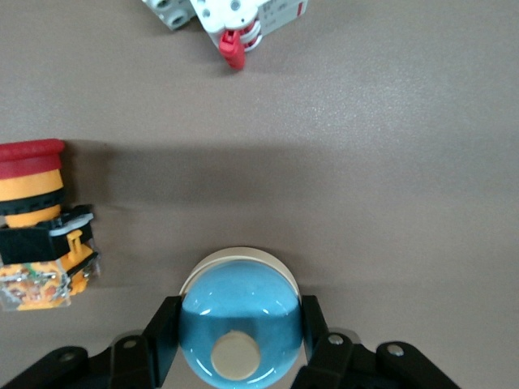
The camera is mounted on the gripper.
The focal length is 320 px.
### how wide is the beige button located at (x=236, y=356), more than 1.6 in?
No.

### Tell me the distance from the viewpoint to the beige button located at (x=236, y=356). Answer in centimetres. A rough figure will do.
The depth is 12 cm.

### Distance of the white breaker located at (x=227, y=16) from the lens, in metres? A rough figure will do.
0.11 m or so.

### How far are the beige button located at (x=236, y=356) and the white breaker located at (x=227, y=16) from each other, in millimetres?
Roughly 128 mm.

